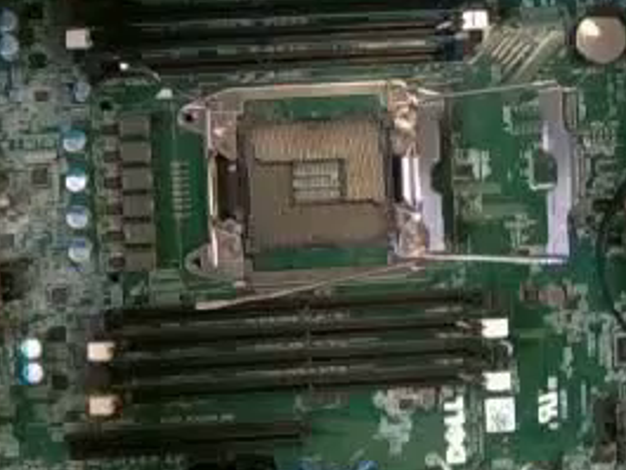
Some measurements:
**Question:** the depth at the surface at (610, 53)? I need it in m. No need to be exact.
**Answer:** approx. 0.38 m

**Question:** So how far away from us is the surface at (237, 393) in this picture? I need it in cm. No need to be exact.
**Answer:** approx. 36 cm

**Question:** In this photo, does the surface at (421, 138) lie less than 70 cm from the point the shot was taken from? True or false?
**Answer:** true

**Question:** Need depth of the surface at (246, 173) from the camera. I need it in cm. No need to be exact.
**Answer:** approx. 36 cm

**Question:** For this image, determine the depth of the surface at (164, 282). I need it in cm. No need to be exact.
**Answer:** approx. 36 cm

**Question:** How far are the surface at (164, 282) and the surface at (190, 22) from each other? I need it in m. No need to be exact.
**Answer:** approx. 0.10 m

